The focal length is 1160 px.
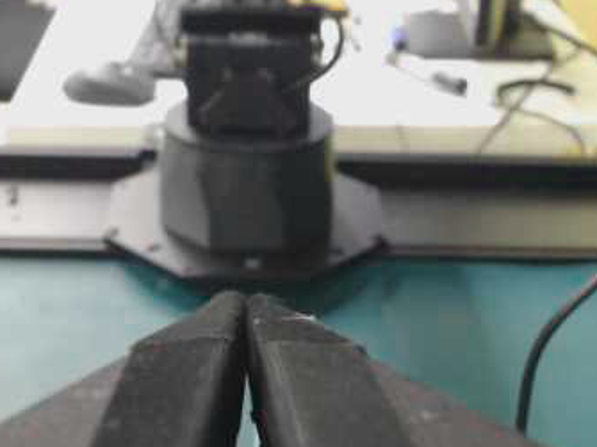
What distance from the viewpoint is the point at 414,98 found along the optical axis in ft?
3.747

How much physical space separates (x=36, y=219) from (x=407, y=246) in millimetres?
260

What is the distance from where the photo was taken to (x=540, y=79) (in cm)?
120.3

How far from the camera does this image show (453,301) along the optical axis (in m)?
0.738

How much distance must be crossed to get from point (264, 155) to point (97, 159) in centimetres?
24.4

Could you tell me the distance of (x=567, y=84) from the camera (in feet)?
3.984

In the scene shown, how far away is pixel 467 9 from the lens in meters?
1.315

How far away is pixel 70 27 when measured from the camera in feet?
4.160

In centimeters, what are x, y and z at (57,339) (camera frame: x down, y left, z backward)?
(6.8, 14.2, -67.6)

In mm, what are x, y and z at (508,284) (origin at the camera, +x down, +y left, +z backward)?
(40, -138, -765)

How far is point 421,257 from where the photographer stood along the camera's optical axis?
30.93 inches

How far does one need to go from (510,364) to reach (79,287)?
272mm

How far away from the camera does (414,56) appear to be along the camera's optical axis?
49.73 inches

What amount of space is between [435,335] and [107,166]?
0.310 m

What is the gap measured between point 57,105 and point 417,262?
428 mm

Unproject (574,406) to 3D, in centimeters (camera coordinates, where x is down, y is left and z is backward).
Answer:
(10.3, -15.5, -64.8)

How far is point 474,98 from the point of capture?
1.153 meters

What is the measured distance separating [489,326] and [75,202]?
31.9 centimetres
